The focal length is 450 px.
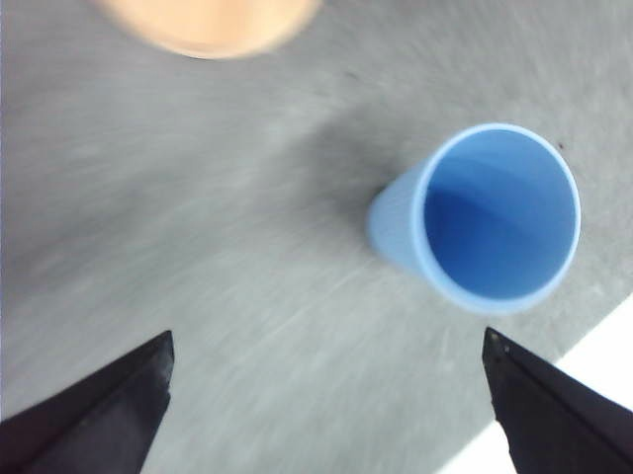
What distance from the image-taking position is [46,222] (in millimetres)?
261

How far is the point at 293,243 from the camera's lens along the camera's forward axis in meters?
0.29

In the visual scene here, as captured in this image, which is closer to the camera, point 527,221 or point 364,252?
point 527,221

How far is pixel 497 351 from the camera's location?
0.369ft

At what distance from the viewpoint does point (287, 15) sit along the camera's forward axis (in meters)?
0.29

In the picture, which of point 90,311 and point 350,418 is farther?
point 350,418

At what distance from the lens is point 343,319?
0.30 metres

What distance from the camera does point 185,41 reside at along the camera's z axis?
0.894 ft

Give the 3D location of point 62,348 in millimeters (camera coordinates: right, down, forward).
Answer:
(-153, 65, 260)

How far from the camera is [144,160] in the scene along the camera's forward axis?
0.898 ft

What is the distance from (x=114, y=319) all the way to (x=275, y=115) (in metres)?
0.16

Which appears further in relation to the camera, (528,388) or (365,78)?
(365,78)

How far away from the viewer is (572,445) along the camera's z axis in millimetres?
84

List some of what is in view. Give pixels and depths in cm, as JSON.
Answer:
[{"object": "upright cup", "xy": [495, 218], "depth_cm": 25.9}]

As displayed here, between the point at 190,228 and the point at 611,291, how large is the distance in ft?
1.04

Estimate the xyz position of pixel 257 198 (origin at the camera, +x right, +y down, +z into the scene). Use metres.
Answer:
(-0.046, -0.024, 0.289)

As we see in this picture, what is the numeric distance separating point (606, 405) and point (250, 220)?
0.23 m

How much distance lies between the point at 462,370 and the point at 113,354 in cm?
22.9
